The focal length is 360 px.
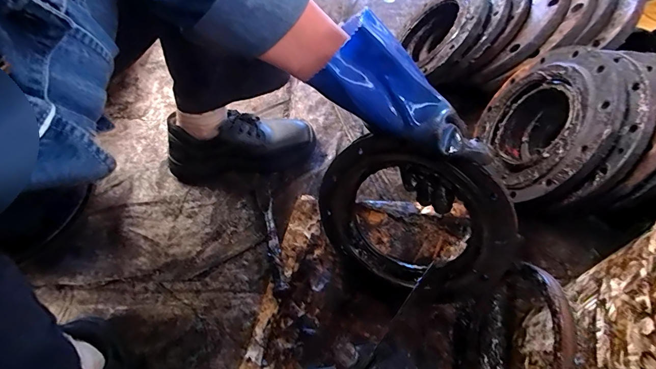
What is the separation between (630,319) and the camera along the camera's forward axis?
0.26m

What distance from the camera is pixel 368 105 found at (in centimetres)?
36.1

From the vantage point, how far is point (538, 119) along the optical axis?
556 mm

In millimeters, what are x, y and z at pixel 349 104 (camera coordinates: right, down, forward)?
(22, -83, 369)

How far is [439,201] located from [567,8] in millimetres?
418

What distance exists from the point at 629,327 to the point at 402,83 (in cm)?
26.1

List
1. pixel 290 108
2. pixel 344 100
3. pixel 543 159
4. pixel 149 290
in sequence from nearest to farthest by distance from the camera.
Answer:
1. pixel 344 100
2. pixel 543 159
3. pixel 149 290
4. pixel 290 108

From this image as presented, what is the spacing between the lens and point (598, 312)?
29.7 centimetres

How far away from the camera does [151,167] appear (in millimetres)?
655

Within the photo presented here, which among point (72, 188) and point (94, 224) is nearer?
point (72, 188)

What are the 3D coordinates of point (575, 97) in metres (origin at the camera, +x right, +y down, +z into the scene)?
(0.323, -0.113, 0.463)

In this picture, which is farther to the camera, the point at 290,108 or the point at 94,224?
the point at 290,108

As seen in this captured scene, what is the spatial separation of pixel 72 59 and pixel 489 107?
1.982ft

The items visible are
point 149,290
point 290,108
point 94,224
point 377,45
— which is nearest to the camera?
point 377,45

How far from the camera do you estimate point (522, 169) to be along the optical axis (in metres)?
0.51

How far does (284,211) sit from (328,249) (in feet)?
0.36

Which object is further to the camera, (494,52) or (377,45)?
(494,52)

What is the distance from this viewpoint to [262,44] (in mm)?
340

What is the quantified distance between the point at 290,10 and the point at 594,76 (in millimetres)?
392

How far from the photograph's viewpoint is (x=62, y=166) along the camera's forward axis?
18.0 cm

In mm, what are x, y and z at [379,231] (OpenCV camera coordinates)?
(77, 70, 538)

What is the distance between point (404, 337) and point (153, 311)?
35.9 cm

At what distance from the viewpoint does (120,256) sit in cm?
55.5
